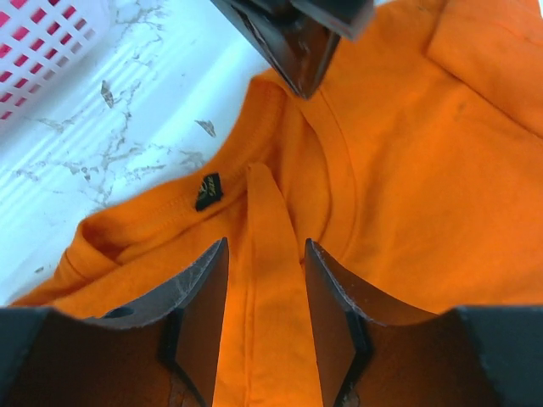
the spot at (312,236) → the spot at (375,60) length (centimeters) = 11.3
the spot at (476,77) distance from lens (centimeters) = 18.6
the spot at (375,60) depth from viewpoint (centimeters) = 19.8
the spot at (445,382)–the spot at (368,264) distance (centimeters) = 15.8
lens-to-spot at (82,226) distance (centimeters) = 18.1
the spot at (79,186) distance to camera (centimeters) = 19.7
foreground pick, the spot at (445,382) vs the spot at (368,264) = spot at (445,382)
